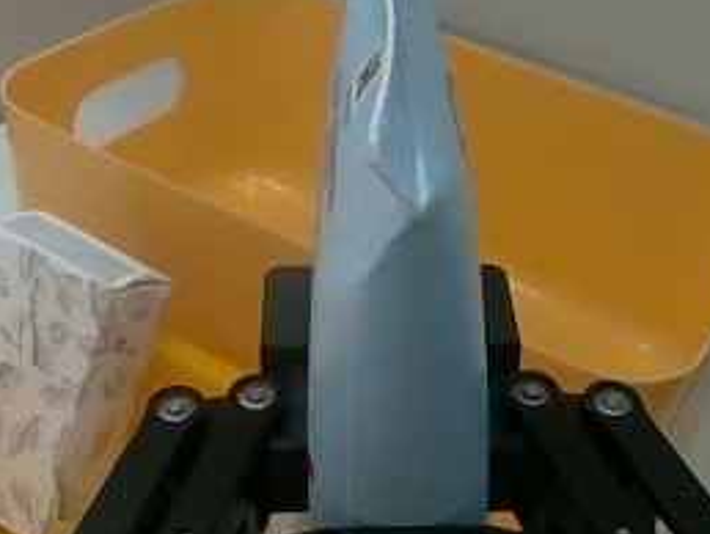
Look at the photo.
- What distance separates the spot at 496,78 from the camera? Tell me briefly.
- Estimated at 49.1cm.
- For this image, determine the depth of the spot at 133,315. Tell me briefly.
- The depth is 35.3cm.
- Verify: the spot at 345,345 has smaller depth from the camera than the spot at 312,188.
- yes
